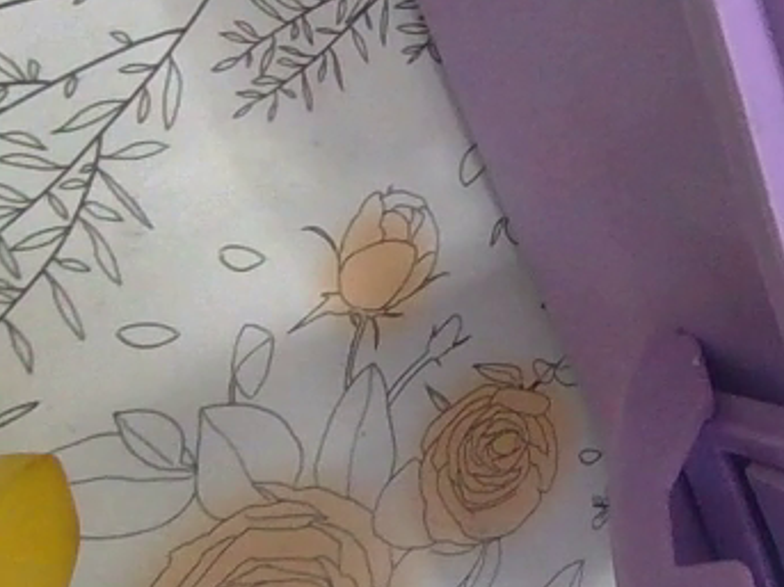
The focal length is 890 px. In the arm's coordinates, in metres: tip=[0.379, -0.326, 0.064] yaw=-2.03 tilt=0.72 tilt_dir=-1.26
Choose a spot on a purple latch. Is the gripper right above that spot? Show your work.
Purple latch: pixel (709, 528)
Spot straight below the gripper: (516, 489)
Offset right in the picture: about 0.019 m
Offset up in the picture: about -0.005 m
Picture right, in the arm's axes = (cos(yaw), sin(yaw)) = (cos(-2.03), sin(-2.03)) = (-0.443, -0.896)
Picture up, in the arm's axes = (-sin(yaw), cos(yaw)) = (0.896, -0.443)
Move = offset right * picture right + offset up * picture up = 0.019 * (-0.443, -0.896) + (-0.005) * (0.896, -0.443) = (-0.013, -0.015) m
Target = tip + move = (0.379, -0.326) + (-0.013, -0.015) = (0.366, -0.341) m
Distance to move = sqrt((-0.013)^2 + (-0.015)^2) = 0.01985 m
Lined up (within 0.02 m)? 0.01985 < 0.02, so yes
